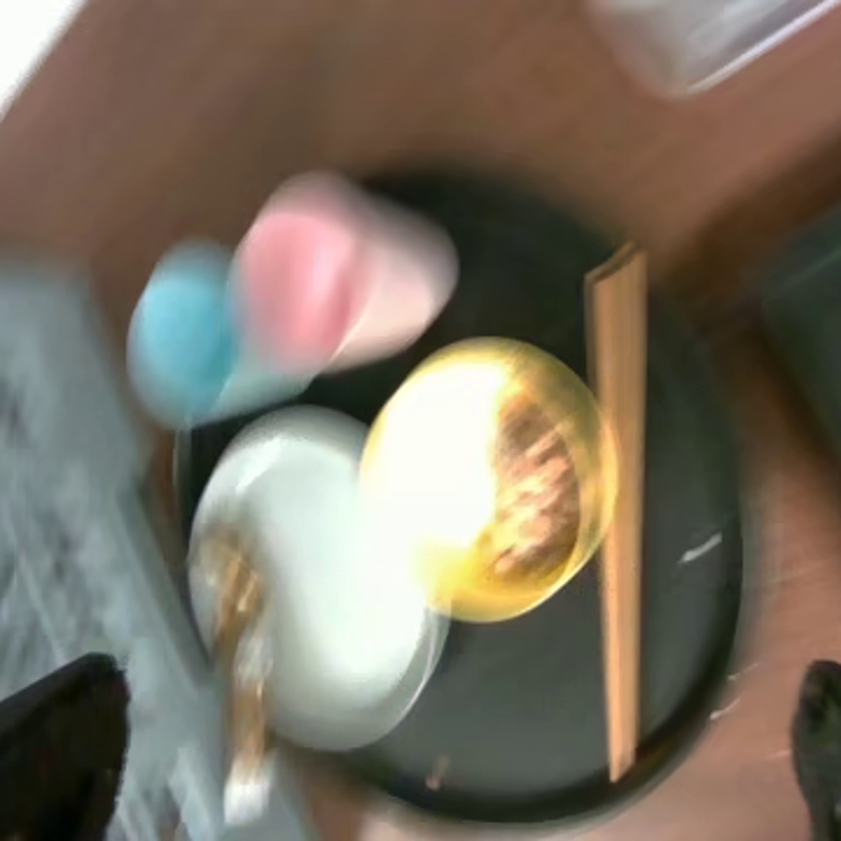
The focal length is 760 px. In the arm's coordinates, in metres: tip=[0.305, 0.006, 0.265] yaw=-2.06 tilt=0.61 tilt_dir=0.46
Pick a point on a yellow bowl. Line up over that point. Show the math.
Yellow bowl: pixel (433, 487)
Spot straight below the gripper: (765, 450)
Offset right in the image ≈ -0.155 m
Offset up in the image ≈ -0.027 m
Image right, in the arm's axes = (cos(yaw), sin(yaw)) = (cos(-2.06), sin(-2.06)) = (-0.470, -0.883)
Image up, in the arm's axes = (-sin(yaw), cos(yaw)) = (0.883, -0.470)
Move = offset right × image right + offset up × image up = -0.155 × (-0.470, -0.883) + (-0.027) × (0.883, -0.470) = (0.049, 0.150) m
Goal = tip + move = (0.305, 0.006) + (0.049, 0.150) = (0.354, 0.156) m
Length of the move = √(0.049² + 0.150²) = 0.158 m
Lined up already (within 0.02 m)? 0.158 ≥ 0.02, so no
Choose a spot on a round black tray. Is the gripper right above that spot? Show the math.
Round black tray: pixel (491, 758)
Spot straight below the gripper: (765, 450)
Offset right in the image ≈ -0.136 m
Offset up in the image ≈ -0.181 m
Image right, in the arm's axes = (cos(yaw), sin(yaw)) = (cos(-2.06), sin(-2.06)) = (-0.470, -0.883)
Image up, in the arm's axes = (-sin(yaw), cos(yaw)) = (0.883, -0.470)
Move = offset right × image right + offset up × image up = -0.136 × (-0.470, -0.883) + (-0.181) × (0.883, -0.470) = (-0.096, 0.205) m
Goal = tip + move = (0.305, 0.006) + (-0.096, 0.205) = (0.209, 0.211) m
Length of the move = √((-0.096)² + 0.205²) = 0.226 m
Lined up (within 0.02 m)? 0.226 ≥ 0.02, so no
